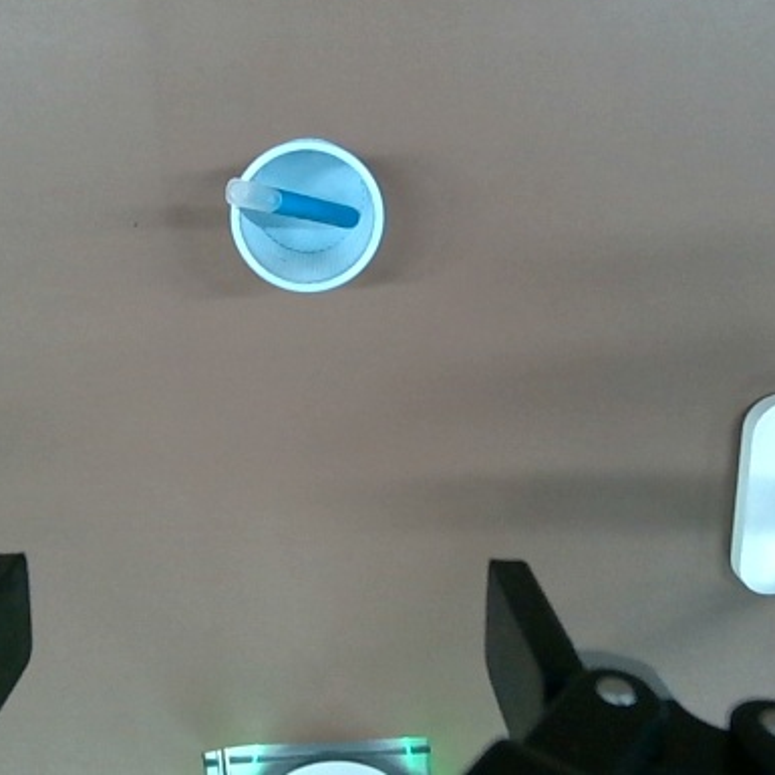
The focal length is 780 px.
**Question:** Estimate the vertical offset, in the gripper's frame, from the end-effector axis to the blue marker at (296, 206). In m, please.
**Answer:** up 0.077 m

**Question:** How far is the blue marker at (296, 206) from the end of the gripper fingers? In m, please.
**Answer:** 0.339 m

